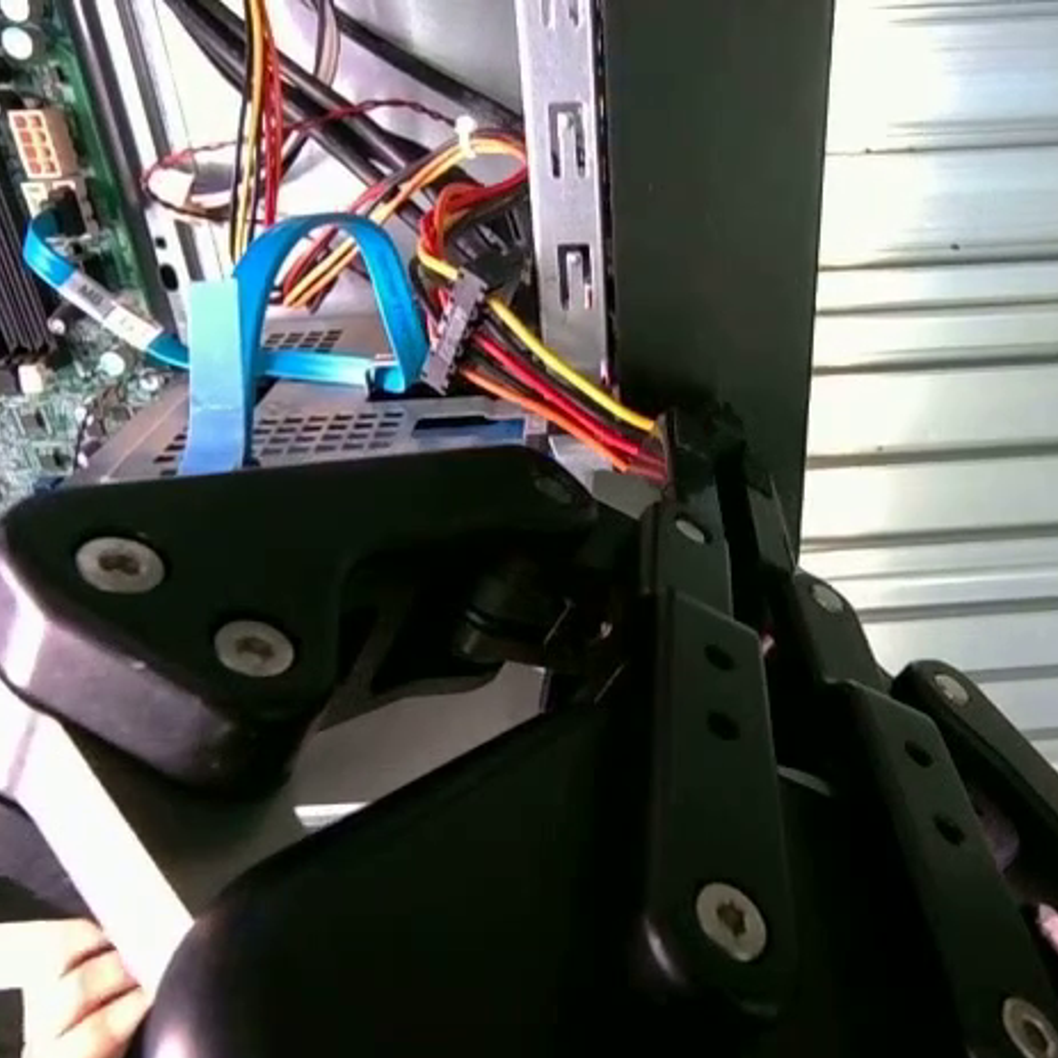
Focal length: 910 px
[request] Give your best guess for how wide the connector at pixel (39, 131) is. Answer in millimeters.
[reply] 16
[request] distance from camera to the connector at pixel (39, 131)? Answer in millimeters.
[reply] 267
